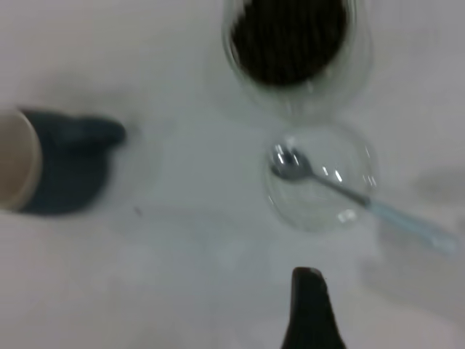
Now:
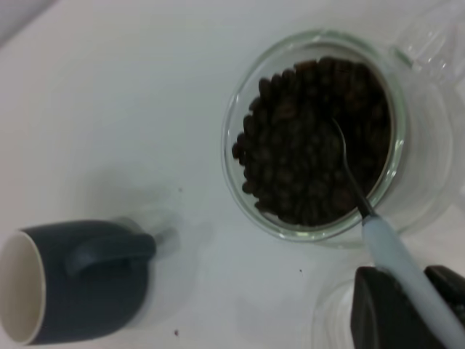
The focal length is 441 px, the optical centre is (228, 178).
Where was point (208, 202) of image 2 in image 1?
[171, 101]
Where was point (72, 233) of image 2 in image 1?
[53, 114]
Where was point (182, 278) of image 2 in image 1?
[142, 164]
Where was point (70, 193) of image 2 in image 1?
[15, 98]
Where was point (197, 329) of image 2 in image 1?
[156, 202]
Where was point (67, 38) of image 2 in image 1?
out of view
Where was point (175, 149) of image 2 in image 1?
[138, 57]
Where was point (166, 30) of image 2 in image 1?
out of view
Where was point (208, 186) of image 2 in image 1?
[171, 88]
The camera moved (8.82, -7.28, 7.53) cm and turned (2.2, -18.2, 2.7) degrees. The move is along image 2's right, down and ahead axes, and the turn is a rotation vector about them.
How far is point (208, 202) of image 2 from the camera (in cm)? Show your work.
Match in image 1: (171, 101)
Lens distortion: small
Without the rotation = (171, 101) rotated by (-2.2, 18.2, -2.7) degrees = (309, 117)
Disparity in x = 309 − 208 = 101 px
Pixels from centre = 309 − 228 = 81 px
Depth = (focal length × move right − pixels from centre × move ahead) ÷ disparity = (441 × 8.82 − 81 × 7.53) ÷ 101 = (3889.62 − 609.93) ÷ 101 = 3279.69 ÷ 101 = 32.5 cm
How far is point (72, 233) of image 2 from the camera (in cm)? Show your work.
Match in image 1: (53, 114)
Lens distortion: small
Without the rotation = (53, 114) rotated by (-2.2, 18.2, -2.7) degrees = (200, 140)
Disparity in x = 200 − 72 = 128 px
Pixels from centre = 200 − 228 = -28 px
Depth = (focal length × move right − pixels from centre × move ahead) ÷ disparity = (441 × 8.82 − (-28) × 7.53) ÷ 128 = (3889.62 − (-210.84)) ÷ 128 = 4100.46 ÷ 128 = 32.0 cm
